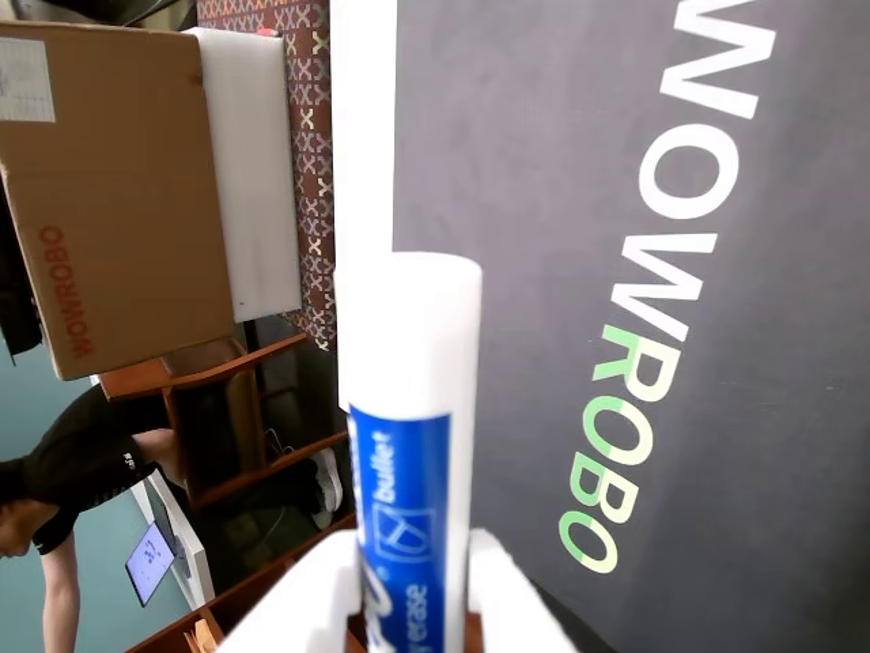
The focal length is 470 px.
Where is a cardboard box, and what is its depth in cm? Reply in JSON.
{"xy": [106, 163], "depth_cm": 54.2}
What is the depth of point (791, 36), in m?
0.165
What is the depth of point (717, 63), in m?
0.185
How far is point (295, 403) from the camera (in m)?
1.994
